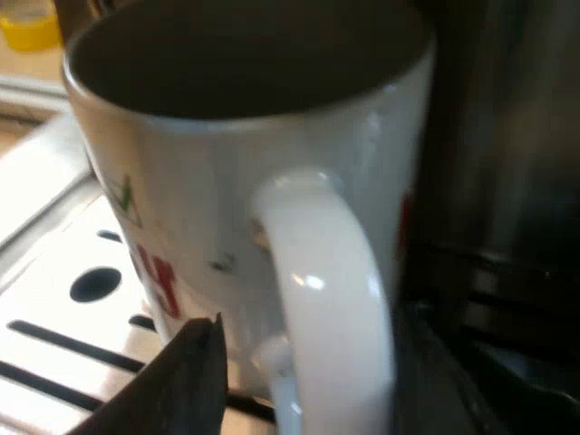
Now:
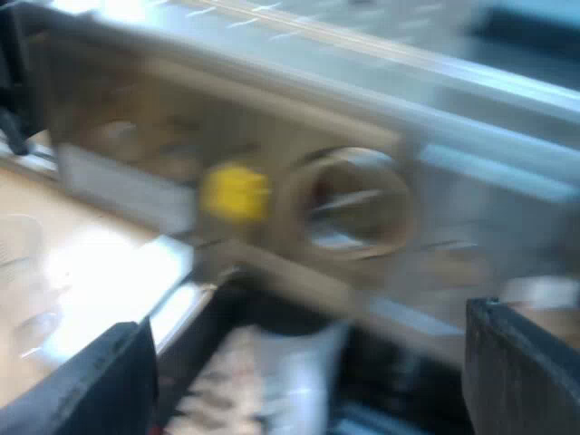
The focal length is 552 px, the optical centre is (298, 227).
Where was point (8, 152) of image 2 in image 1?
out of view
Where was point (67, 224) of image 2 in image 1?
out of view
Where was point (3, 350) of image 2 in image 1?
out of view
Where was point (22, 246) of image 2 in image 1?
out of view
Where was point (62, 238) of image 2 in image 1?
out of view
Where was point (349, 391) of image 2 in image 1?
[450, 317]
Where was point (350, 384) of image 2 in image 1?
[449, 304]
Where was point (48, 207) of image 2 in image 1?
out of view
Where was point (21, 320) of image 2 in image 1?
out of view
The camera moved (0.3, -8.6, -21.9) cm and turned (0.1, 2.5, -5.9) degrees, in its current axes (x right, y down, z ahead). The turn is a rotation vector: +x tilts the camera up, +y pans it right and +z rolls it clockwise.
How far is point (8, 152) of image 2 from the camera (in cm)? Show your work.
Same point in image 1: out of view, so can't triangulate
Depth by eye: about 66.0 cm
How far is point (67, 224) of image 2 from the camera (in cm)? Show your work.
Same point in image 1: out of view, so can't triangulate
Depth by eye: about 59.8 cm
